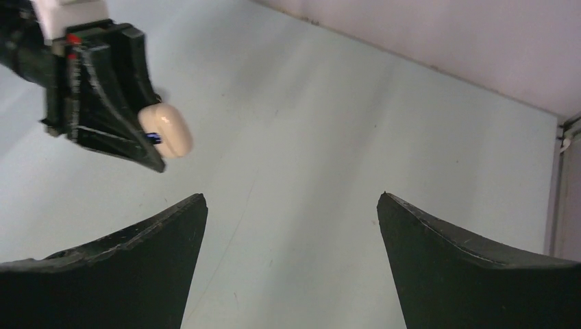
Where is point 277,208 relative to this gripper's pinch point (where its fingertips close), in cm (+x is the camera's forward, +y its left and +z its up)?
(30.5, 2.3, -4.8)

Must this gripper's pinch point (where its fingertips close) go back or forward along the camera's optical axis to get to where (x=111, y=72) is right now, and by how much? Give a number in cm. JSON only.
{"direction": "forward", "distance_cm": 8.9}

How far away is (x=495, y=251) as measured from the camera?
0.255 ft

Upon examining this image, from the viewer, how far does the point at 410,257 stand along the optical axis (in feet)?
0.362

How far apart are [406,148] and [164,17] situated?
1.834 feet

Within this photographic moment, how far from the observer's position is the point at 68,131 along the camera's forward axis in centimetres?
25.8

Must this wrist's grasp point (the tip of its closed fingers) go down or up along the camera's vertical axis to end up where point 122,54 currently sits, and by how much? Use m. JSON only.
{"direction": "up", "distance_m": 0.116}

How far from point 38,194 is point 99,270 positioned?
512 mm

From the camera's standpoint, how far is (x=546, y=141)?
0.528 m

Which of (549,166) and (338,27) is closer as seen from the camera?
(549,166)

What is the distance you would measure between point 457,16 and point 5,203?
78.3 cm

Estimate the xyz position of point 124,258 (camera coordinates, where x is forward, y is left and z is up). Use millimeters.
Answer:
(77, 45, -24)

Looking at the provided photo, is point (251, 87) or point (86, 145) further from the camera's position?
point (251, 87)

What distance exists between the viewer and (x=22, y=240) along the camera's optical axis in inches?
16.41

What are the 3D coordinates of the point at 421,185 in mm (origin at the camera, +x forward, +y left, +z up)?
(480, -210, -32)

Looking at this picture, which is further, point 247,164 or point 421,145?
point 421,145

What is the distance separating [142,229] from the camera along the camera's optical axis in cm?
9.5

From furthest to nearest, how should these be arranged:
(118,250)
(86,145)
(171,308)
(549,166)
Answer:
1. (549,166)
2. (86,145)
3. (171,308)
4. (118,250)

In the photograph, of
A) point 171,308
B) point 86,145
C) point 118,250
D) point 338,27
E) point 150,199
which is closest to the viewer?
point 118,250

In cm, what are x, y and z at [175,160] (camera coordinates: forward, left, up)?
(48.0, 19.3, 0.9)

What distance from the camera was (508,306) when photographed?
0.200ft

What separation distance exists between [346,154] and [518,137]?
32.3cm

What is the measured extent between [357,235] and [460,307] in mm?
373

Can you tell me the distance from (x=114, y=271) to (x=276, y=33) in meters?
0.619

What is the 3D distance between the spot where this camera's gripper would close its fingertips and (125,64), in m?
0.219

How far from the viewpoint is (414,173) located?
19.27 inches

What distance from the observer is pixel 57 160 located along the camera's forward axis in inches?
18.50
